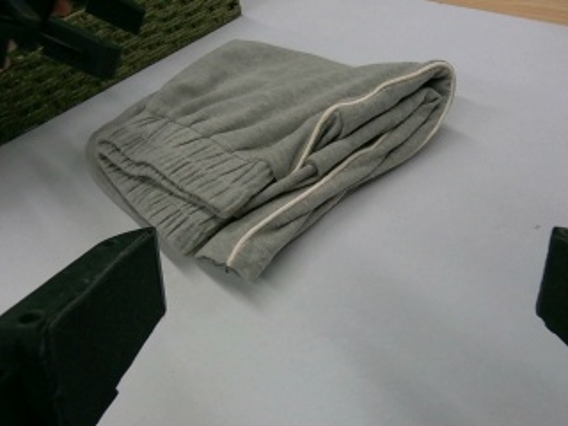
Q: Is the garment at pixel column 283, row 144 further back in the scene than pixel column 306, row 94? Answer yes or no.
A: No.
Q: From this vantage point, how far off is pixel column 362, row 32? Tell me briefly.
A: Close to 37.8 centimeters.
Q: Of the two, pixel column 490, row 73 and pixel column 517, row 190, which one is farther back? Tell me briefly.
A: Pixel column 490, row 73 sits farther back.
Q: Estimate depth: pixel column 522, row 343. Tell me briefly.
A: It's about 16.0 centimeters away.
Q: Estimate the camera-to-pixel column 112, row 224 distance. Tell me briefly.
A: I'd say 27.8 centimeters.
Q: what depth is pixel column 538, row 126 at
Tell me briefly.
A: I'd estimate 24.0 centimeters.
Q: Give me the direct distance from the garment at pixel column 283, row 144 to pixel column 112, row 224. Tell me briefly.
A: The distance is about 13.5 centimeters.
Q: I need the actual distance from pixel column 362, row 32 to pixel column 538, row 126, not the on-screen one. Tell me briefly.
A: Close to 20.5 centimeters.
